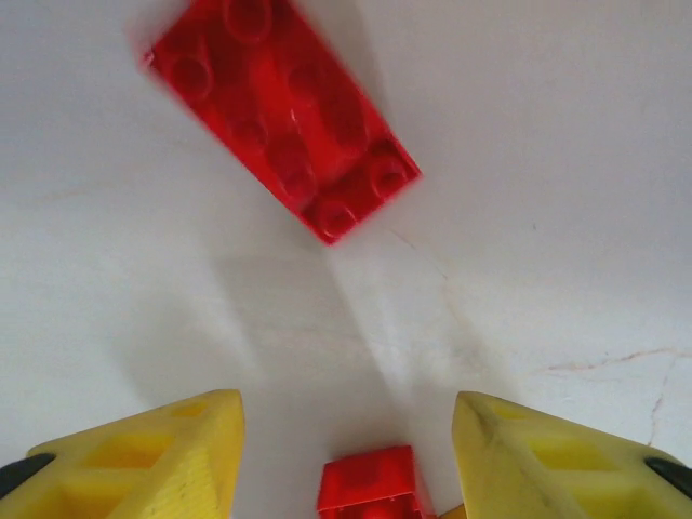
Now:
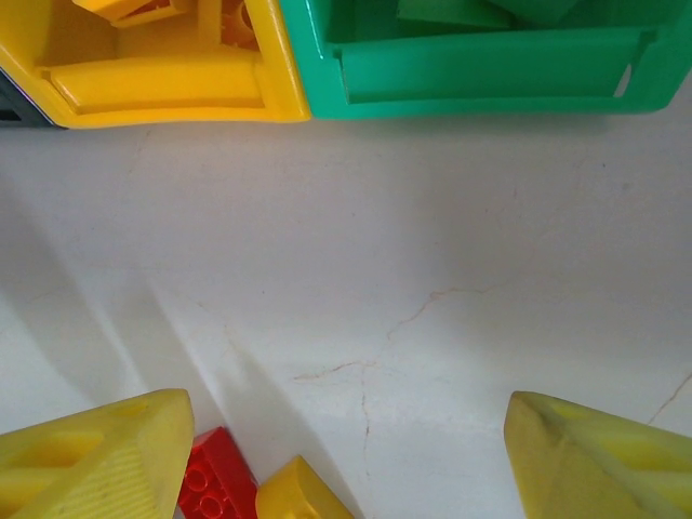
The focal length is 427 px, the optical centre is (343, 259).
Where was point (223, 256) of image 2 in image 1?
[470, 153]
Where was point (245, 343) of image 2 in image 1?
[477, 308]
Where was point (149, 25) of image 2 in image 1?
out of view
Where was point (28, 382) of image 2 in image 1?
[23, 346]
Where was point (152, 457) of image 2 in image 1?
on the gripper
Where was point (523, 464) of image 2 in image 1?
on the gripper
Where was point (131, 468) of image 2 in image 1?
on the gripper
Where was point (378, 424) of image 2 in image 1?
[670, 439]
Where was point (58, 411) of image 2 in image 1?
[84, 396]
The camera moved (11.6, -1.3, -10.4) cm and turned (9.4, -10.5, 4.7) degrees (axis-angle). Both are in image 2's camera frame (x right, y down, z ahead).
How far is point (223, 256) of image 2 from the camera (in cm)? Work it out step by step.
Same point in image 1: (470, 153)
Lens distortion: small
With the camera's turn undone = (470, 153) rotated by (-9.4, 10.5, -4.7) degrees = (549, 207)
Shift in x = 549 - 223 = 326 px
Pixels from centre = 549 - 343 = 206 px
Depth = (focal length · move right - pixels from centre · move ahead) / shift = (427 · 11.6 - 206 · (-10.4)) / 326 = (4953.2 - (-2142.4)) / 326 = 7095.6 / 326 = 21.8 cm
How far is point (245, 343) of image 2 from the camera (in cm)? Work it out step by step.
Same point in image 1: (477, 308)
Lens distortion: small
With the camera's turn undone = (477, 308) rotated by (-9.4, 10.5, -4.7) degrees = (583, 372)
Shift in x = 583 - 245 = 338 px
Pixels from centre = 583 - 343 = 240 px
Depth = (focal length · move right - pixels from centre · move ahead) / shift = (427 · 11.6 - 240 · (-10.4)) / 338 = (4953.2 - (-2496)) / 338 = 7449.2 / 338 = 22.0 cm
